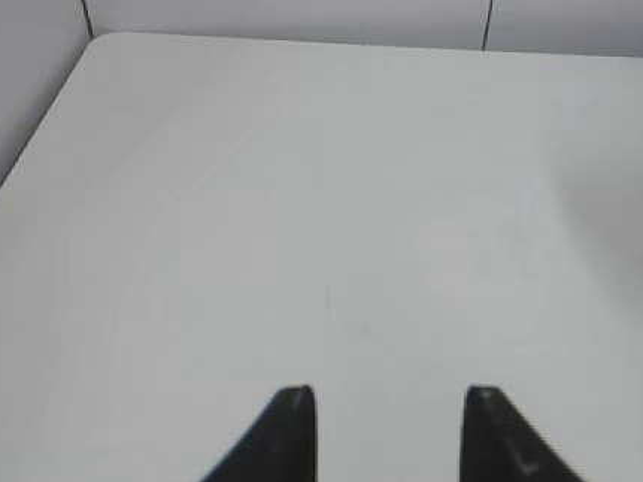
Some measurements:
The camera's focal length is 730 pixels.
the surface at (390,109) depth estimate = 613 mm.
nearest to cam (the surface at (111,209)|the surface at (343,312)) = The surface at (343,312).
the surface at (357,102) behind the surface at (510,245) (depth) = 124 mm.
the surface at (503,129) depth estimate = 592 mm.
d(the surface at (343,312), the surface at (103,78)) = 334 mm.
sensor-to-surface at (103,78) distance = 648 mm.
